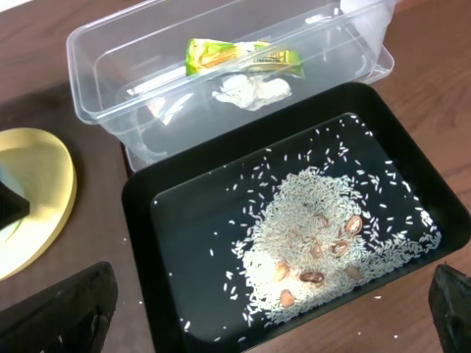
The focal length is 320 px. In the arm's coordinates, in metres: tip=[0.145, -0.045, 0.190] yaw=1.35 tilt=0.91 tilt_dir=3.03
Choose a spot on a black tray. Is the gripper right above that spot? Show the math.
Black tray: at (175, 224)
Spot straight below the gripper: (300, 321)
Error right in the picture ≈ -0.123 m
Error up in the picture ≈ 0.088 m
Picture right, in the arm's axes = (cos(yaw), sin(yaw)) = (cos(1.35), sin(1.35)) = (0.219, 0.976)
Picture up, in the arm's axes = (-sin(yaw), cos(yaw)) = (-0.976, 0.219)
Move = error right × picture right + error up × picture up = -0.123 × (0.219, 0.976) + 0.088 × (-0.976, 0.219) = (-0.113, -0.101) m
Goal = tip + move = (0.145, -0.045) + (-0.113, -0.101) = (0.032, -0.146) m
Distance to move = √((-0.113)² + (-0.101)²) = 0.152 m
Lined up (within 0.02 m)? 0.152 ≥ 0.02, so no
